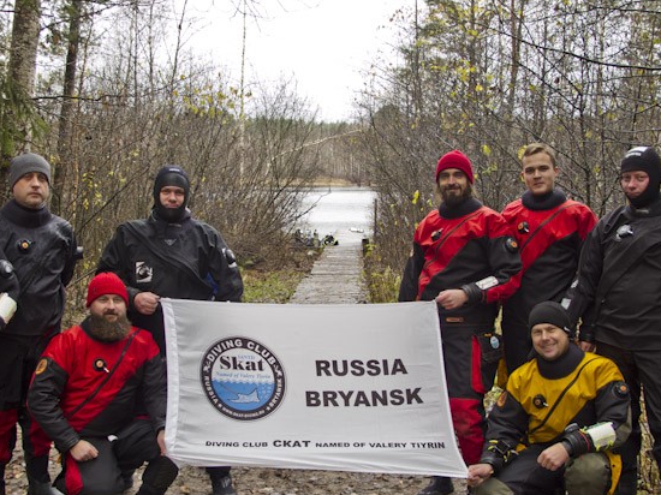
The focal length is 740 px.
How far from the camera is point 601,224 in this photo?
4.47 metres

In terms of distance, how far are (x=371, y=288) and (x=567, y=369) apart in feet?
27.7

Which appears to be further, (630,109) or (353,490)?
(630,109)

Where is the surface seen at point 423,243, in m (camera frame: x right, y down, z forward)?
(0.62, -0.03, 5.02)

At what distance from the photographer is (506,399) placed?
4.34 m

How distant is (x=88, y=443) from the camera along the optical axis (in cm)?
416

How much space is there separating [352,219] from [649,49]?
31.8m

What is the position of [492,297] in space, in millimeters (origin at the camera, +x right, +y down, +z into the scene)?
(998, 310, 4627)

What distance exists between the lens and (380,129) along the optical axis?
16.5 metres

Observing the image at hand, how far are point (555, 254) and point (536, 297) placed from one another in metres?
0.30

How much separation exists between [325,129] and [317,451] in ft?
60.6

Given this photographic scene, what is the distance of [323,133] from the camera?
22.4 metres

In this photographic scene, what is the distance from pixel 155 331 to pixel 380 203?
13.4m

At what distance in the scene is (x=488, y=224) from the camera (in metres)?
4.77

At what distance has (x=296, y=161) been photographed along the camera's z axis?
1967cm

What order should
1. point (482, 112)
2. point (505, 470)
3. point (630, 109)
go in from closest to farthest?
1. point (505, 470)
2. point (630, 109)
3. point (482, 112)

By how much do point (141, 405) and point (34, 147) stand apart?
5.61 metres

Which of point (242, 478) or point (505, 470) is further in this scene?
point (242, 478)

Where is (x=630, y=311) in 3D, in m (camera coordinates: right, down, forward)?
(1.69, 0.37, 4.25)

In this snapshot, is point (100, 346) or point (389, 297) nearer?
point (100, 346)

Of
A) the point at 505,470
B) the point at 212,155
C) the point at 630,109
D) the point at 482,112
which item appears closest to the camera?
the point at 505,470

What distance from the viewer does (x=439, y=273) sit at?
4.86 metres

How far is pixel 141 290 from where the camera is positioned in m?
4.92
